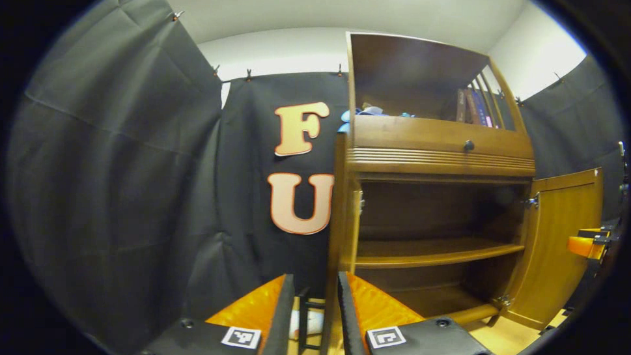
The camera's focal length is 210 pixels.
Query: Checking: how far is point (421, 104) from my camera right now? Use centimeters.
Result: 74.0
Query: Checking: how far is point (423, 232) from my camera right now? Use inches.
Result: 26.0
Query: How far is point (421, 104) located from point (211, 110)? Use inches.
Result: 40.2
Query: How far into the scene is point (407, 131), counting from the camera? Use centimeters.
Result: 37.2
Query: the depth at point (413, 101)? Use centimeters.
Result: 74.6
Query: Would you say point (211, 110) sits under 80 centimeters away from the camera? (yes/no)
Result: No.
